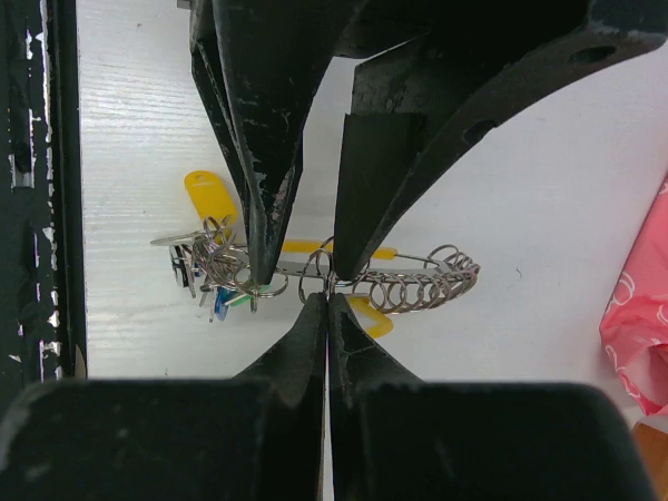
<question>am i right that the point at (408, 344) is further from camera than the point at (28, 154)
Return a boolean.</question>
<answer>true</answer>
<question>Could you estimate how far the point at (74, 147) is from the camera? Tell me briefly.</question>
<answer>Somewhere near 9.7 inches.</answer>
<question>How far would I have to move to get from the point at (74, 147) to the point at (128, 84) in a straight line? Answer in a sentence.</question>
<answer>I'd say 1.9 inches.</answer>
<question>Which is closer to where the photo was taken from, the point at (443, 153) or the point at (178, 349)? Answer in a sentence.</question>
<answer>The point at (443, 153) sits closer.</answer>
